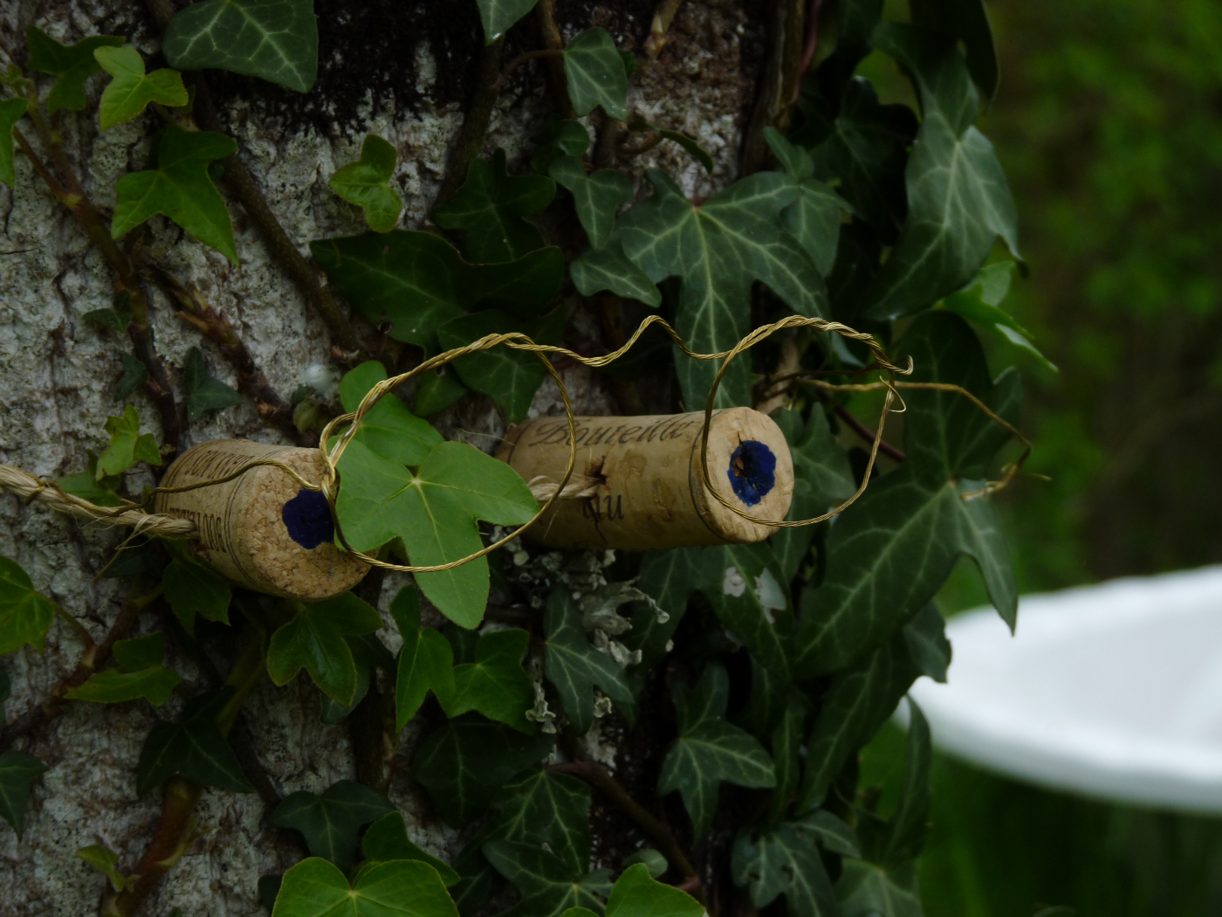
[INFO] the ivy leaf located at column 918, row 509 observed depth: 28.6 cm
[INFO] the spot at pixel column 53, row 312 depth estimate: 23.1 cm
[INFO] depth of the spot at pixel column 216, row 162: 23.1 cm
